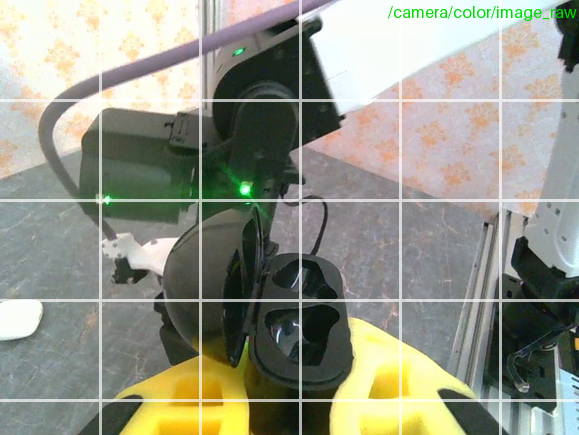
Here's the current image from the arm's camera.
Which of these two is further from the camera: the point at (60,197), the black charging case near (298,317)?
The point at (60,197).
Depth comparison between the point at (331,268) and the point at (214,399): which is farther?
The point at (331,268).
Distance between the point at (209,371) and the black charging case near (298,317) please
22 millimeters.
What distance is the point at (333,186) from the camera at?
682 millimeters.
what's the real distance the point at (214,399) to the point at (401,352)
38 millimeters.
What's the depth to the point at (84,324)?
385 millimeters.
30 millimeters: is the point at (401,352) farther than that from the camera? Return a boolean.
True
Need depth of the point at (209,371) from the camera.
70 millimeters.
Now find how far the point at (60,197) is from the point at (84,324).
262 millimeters.
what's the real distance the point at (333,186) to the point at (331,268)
596 millimeters.
